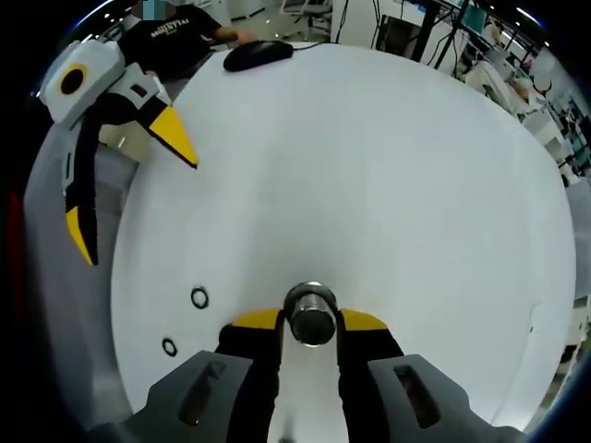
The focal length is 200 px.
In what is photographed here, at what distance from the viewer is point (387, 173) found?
0.529 ft

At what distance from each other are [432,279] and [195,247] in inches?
8.05

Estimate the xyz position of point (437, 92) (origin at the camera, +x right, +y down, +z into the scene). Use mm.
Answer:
(214, -211, 200)

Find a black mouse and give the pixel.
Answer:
[258, 55]

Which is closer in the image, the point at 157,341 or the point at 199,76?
the point at 157,341

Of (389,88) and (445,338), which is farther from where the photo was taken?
(389,88)

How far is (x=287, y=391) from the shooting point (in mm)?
116

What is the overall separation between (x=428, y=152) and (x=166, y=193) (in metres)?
0.28

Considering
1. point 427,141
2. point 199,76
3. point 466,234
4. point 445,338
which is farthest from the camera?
point 199,76

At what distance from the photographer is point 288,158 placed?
0.17 m

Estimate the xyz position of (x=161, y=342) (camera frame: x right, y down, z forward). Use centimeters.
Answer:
(-13.6, 11.3, 12.6)

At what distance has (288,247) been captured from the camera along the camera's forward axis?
0.15 m

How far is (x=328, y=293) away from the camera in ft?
0.42

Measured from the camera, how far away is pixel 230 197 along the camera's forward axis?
0.526ft

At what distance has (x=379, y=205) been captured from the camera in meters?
0.15

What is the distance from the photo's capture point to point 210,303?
0.450 ft

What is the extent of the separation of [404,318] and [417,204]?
0.10m

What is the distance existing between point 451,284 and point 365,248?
93 millimetres
